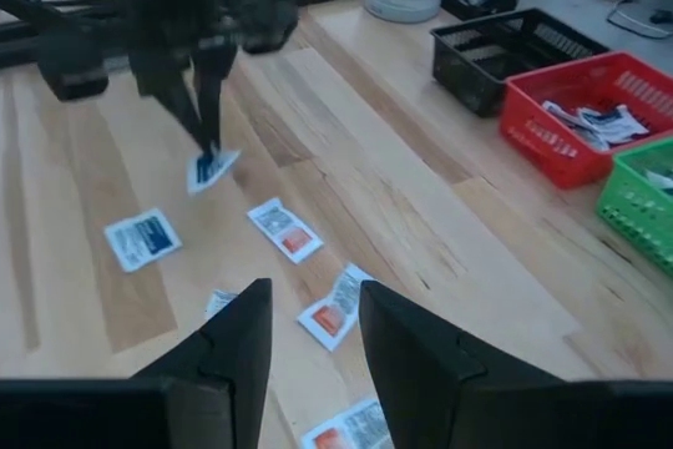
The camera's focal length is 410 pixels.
Query: Looking at the image, is the green bin at 636,207 situated on the gripper's left or right?
Result: Right
Query: What's the along-axis gap between the gripper tips and the green bin at 636,207? A rough figure will do.
Result: 20 centimetres
